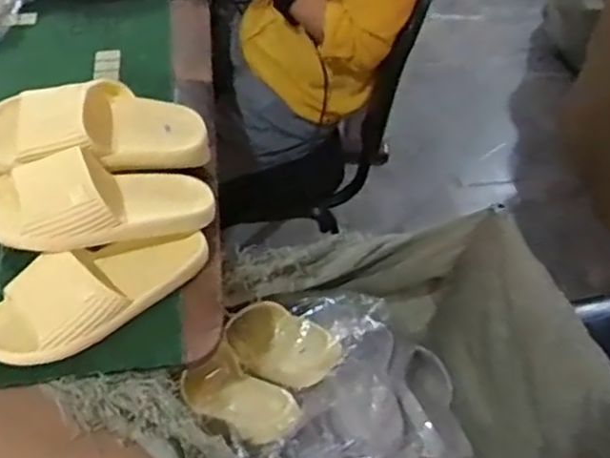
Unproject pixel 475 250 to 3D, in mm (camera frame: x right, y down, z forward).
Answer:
(209, 26, 834)

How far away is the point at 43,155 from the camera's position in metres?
0.736

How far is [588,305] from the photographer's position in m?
1.101

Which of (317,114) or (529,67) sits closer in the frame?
(317,114)

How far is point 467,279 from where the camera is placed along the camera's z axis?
856 millimetres

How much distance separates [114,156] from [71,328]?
21.2 cm

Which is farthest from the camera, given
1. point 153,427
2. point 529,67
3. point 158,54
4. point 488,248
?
point 529,67

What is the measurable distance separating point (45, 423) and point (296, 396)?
0.301 m

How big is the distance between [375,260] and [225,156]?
449 millimetres

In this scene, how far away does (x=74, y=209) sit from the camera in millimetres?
695

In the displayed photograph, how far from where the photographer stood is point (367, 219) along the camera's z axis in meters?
2.004

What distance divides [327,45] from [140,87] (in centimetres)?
33.1

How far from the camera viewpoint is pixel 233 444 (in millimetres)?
758

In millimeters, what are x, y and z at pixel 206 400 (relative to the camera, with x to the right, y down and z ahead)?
(-122, 212, 831)

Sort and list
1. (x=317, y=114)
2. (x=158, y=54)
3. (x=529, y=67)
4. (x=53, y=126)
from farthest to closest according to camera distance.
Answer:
(x=529, y=67) → (x=317, y=114) → (x=158, y=54) → (x=53, y=126)

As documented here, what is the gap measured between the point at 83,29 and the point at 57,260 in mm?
617

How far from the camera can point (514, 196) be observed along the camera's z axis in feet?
7.249

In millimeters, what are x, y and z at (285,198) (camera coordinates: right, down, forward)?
(-38, -58, 1293)

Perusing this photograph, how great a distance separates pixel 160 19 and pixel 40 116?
0.464 metres

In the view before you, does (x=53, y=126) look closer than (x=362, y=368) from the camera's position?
Yes

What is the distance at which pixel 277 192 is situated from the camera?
4.208ft

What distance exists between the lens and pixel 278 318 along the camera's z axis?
37.31 inches

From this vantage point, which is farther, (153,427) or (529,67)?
(529,67)
